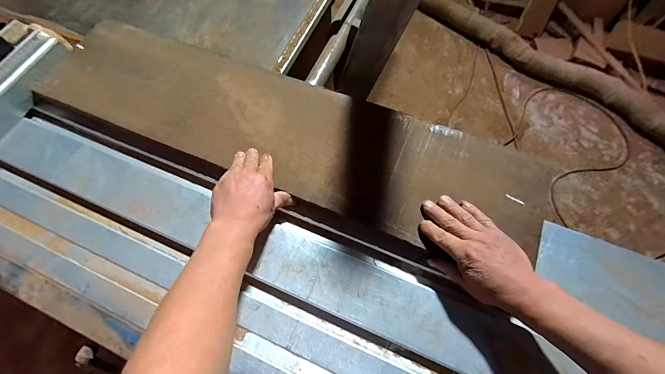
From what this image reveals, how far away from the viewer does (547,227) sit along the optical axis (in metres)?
0.47

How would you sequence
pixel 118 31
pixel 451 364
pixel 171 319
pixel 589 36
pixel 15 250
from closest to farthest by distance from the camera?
pixel 171 319 → pixel 451 364 → pixel 15 250 → pixel 118 31 → pixel 589 36

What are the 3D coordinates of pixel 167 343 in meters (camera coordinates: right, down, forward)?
(-0.127, 0.120, 0.240)

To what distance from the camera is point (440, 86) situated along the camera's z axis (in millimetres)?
1815

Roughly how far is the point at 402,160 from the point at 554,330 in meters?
0.29

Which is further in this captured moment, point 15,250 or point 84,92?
point 84,92

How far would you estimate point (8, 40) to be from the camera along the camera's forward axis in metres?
0.56

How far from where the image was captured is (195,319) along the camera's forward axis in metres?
0.26

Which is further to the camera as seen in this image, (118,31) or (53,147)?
(118,31)

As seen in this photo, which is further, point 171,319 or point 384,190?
point 384,190

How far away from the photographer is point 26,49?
57.4 centimetres

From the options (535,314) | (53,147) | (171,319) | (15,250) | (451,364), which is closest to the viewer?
(171,319)

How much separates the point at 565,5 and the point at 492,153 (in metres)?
2.27

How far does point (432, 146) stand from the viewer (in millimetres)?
515

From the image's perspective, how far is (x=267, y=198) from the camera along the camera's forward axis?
16.85 inches

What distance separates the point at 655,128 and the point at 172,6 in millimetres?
2205

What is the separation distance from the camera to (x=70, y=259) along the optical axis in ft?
1.56

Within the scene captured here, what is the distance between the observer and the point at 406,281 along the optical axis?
17.52 inches

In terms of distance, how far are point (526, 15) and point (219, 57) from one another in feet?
8.06

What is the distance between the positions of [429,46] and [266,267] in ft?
6.56

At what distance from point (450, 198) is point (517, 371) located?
0.24 m

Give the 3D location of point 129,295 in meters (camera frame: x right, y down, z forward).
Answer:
(-0.292, 0.157, 0.452)

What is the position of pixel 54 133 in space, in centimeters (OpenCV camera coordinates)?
(-51.1, -9.8, 57.8)
